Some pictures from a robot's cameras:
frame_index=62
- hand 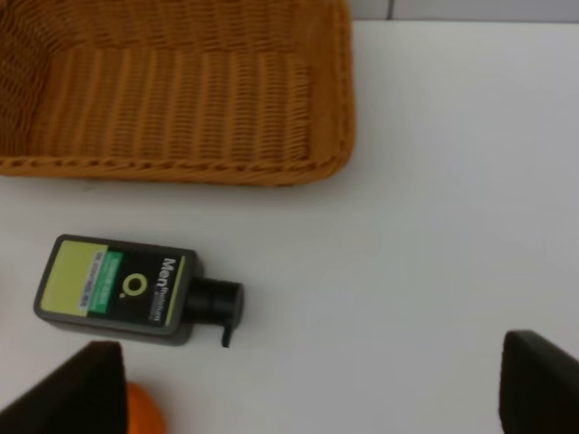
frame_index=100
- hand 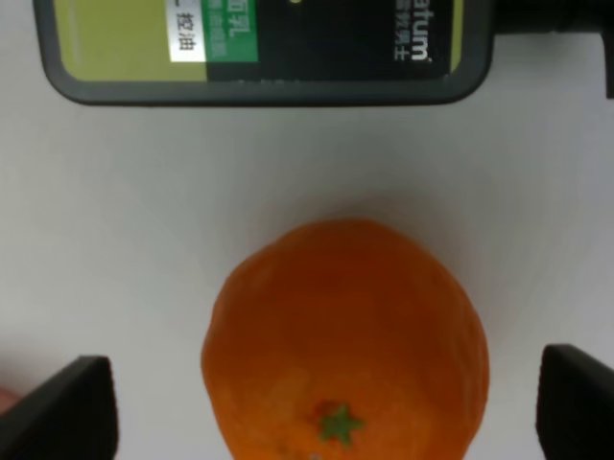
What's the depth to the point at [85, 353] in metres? Its depth is about 0.196 m.
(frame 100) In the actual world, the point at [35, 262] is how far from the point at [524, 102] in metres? Roughly 0.161 m in a straight line.
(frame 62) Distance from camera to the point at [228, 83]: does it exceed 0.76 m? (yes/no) no
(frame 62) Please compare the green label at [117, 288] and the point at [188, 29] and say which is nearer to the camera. It looks like the green label at [117, 288] is nearer.
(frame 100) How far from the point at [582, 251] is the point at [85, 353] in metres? Best guess: 0.166 m.
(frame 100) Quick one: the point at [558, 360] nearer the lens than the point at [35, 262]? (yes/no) yes
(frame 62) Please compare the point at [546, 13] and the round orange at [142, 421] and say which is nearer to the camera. That would be the round orange at [142, 421].
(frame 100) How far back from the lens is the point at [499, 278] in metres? 0.187 m or so.
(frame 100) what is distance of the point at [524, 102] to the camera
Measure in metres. Roughly 0.175 m.
